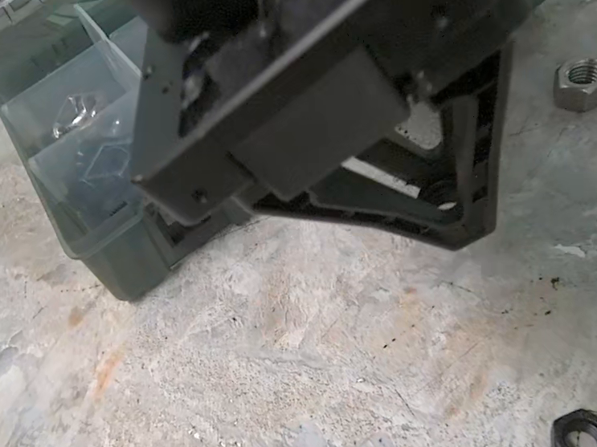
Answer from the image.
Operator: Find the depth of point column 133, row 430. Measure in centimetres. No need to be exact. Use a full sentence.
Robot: Point column 133, row 430 has a depth from the camera of 23 centimetres.
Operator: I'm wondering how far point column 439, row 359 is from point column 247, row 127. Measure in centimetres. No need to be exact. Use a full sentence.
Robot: A straight line from point column 247, row 127 to point column 439, row 359 would be 16 centimetres long.
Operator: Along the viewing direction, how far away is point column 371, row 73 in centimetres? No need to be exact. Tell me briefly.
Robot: The depth of point column 371, row 73 is 8 centimetres.
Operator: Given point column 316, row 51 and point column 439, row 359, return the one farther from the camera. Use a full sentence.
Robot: For point column 316, row 51 versus point column 439, row 359, the deeper object is point column 439, row 359.
